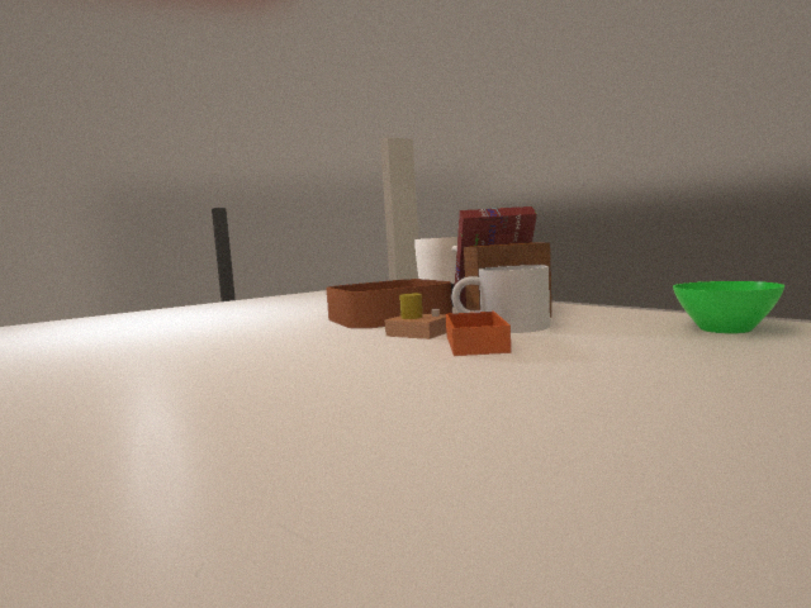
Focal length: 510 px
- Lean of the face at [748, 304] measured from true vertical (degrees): 26
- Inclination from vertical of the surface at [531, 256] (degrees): 0
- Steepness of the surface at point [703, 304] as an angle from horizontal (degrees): 63
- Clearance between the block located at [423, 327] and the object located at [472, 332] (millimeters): 13
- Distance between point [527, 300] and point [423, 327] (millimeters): 130
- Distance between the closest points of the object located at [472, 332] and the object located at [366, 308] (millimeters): 130
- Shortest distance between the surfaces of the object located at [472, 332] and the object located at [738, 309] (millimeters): 198
